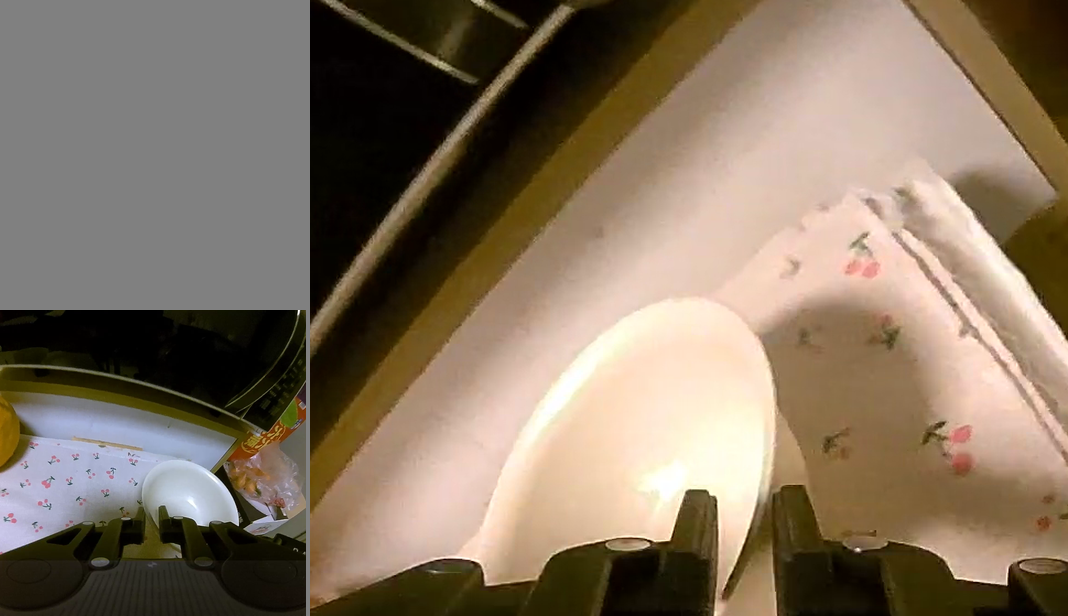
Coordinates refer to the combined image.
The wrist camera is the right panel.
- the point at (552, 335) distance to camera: 0.336 m
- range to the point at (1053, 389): 0.190 m
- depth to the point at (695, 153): 0.306 m
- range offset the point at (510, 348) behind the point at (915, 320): 0.107 m
